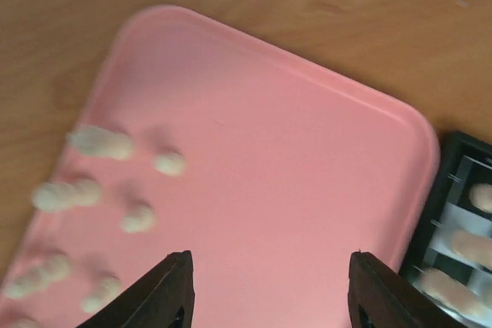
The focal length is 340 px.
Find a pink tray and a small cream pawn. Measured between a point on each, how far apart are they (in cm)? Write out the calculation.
Pink tray: at (312, 166), depth ≈ 22.6 cm
Small cream pawn: at (139, 219), depth ≈ 21.9 cm
Difference in the image plane ≈ 11.9 cm
Depth difference = 22.6 - 21.9 = 0.7 cm
Total distance = √(difference in the image plane² + depth difference²) = √(11.9² + 0.7²) = 11.9 cm
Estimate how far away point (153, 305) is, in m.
0.07
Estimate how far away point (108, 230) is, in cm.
21.8
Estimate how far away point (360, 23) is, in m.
0.24
